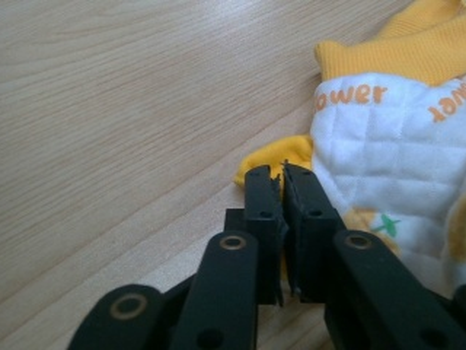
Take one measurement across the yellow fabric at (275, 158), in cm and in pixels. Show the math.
Physical span ≈ 2.3 cm
Opposite edges: (239, 168), (312, 149)
Apparent span = √((312 − 239)² + (168 − 149)²) = 75 px
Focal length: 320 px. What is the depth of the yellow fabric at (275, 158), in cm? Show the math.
Distance from the camera = focal length × physical span ÷ apparent span = 320 × 2.3 ÷ 75 = 9.8 cm
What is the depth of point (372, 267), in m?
0.06
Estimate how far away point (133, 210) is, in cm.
11.4
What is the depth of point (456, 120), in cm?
9.3
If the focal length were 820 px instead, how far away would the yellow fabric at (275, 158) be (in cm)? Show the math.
Distance from the camera = focal length × physical span ÷ apparent span = 820 × 2.3 ÷ 75 = 25.1 cm
